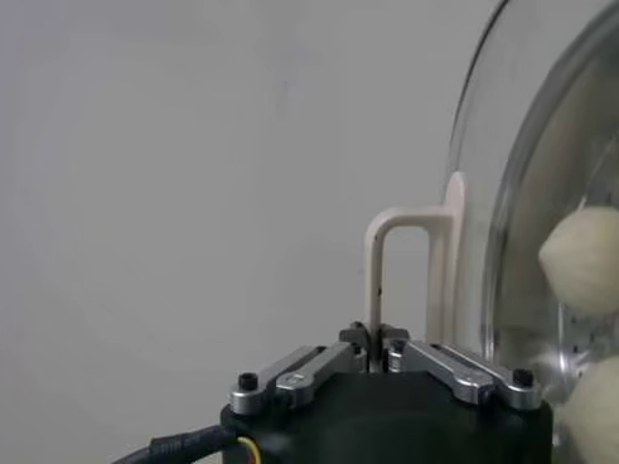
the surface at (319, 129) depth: 541 mm.
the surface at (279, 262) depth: 567 mm.
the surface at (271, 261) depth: 567 mm.
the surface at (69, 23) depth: 557 mm.
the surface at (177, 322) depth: 595 mm.
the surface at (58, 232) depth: 595 mm.
